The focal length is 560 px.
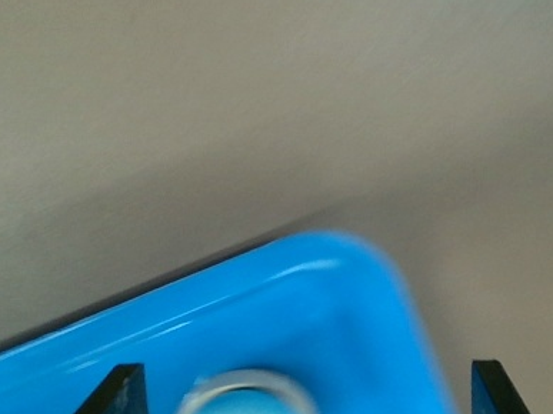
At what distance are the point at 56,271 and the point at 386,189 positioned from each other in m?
0.148

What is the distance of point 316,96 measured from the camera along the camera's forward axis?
9.40 inches

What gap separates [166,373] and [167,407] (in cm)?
1.6

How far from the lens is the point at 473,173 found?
0.800 ft

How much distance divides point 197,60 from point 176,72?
0.034 feet

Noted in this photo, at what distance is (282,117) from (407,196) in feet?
0.218

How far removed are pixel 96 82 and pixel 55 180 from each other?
4.5 cm

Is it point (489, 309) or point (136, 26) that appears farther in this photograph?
point (489, 309)

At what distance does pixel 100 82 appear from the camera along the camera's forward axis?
9.41 inches

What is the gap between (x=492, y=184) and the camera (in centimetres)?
24.5

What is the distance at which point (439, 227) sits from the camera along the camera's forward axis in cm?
24.8

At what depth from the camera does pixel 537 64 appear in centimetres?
23.5

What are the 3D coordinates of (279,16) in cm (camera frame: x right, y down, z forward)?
(0.1, -8.2, 23.3)

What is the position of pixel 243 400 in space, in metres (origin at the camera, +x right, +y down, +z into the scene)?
(-0.013, 0.081, 0.240)

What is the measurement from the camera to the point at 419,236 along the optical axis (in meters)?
0.249

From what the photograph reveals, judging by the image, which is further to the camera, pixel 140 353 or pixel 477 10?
pixel 140 353

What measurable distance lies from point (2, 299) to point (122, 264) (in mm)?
52

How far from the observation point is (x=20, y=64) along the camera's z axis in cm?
23.8

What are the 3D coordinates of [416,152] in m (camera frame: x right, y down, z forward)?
(0.063, -0.025, 0.242)

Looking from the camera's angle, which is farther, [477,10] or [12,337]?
[12,337]

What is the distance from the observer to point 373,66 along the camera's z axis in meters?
0.236
